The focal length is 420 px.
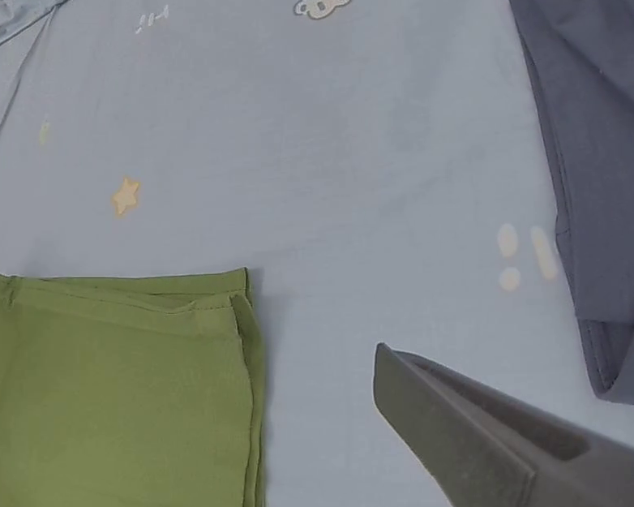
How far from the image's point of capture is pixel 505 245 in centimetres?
21.9

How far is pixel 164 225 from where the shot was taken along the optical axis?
1.003 ft

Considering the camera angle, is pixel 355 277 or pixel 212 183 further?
pixel 212 183

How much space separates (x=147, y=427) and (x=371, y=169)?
0.690 feet

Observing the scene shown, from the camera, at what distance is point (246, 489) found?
0.717 feet

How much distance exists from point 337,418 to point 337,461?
22 millimetres

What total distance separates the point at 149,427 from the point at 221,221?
143 millimetres

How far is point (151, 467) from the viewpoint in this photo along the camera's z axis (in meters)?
0.238

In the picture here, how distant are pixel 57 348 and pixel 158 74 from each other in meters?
0.277

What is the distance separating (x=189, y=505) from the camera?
0.223m

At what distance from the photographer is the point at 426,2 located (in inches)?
10.93

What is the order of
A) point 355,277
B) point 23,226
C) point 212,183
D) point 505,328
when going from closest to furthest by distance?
1. point 505,328
2. point 355,277
3. point 212,183
4. point 23,226

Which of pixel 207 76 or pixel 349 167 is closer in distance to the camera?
pixel 349 167

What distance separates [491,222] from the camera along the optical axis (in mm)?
225

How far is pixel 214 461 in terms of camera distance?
22.8 cm

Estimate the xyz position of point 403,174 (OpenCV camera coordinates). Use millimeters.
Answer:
(51, -44, 251)

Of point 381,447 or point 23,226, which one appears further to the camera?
point 23,226

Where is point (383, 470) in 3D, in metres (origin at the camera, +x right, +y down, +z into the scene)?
(0.036, 0.104, 0.207)

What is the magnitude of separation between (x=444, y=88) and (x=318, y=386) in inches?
7.41

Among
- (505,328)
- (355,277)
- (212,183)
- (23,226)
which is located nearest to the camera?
(505,328)

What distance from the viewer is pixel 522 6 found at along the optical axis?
24.3 cm

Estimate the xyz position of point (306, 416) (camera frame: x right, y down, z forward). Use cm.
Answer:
(-0.2, 8.6, 22.8)

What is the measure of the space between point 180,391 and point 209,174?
155 millimetres
